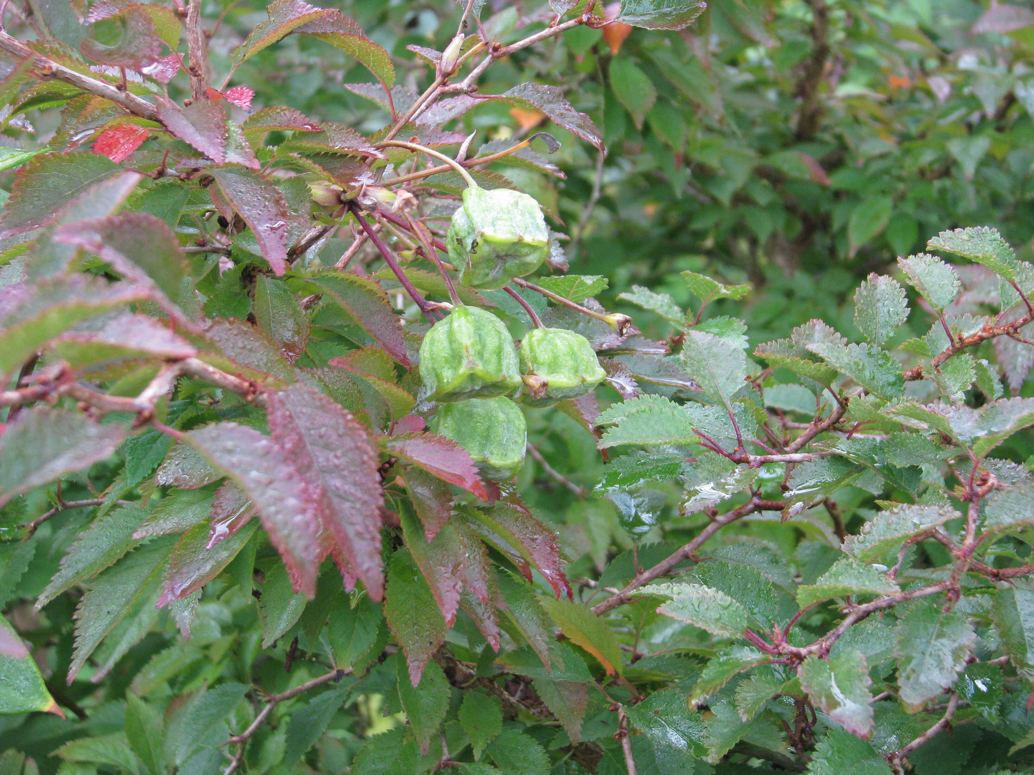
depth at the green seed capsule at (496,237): 0.185 m.
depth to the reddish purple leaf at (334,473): 0.153 m.
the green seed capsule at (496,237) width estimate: 0.018 m.
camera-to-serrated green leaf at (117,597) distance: 0.204 m.
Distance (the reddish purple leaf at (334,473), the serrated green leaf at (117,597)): 0.078 m.
